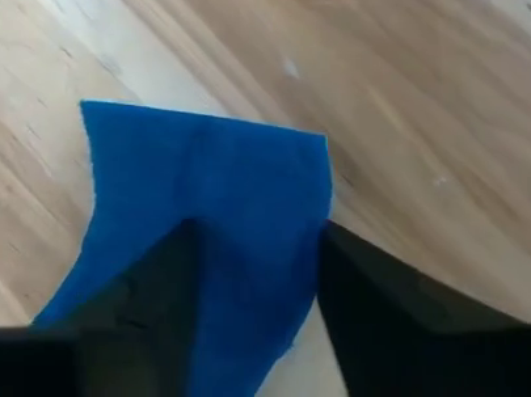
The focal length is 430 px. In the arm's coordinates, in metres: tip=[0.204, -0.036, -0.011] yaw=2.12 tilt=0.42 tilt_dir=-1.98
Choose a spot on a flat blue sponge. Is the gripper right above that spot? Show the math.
Flat blue sponge: pixel (213, 240)
Where the gripper would land: (261, 233)
Gap right in the picture ≈ -0.011 m
Gap up in the picture ≈ 0.000 m
Picture right, in the arm's axes = (cos(yaw), sin(yaw)) = (cos(2.12), sin(2.12)) = (-0.522, 0.853)
Picture up, in the arm's axes = (-sin(yaw), cos(yaw)) = (-0.853, -0.522)
Move = gap right × picture right + gap up × picture up = -0.011 × (-0.522, 0.853) + 0.000 × (-0.853, -0.522) = (0.006, -0.009) m
New position = tip + move = (0.204, -0.036) + (0.006, -0.009) = (0.210, -0.045) m
Distance to move = √(0.006² + (-0.009)²) = 0.011 m
Lined up (within 0.02 m)? 0.011 < 0.02, so yes
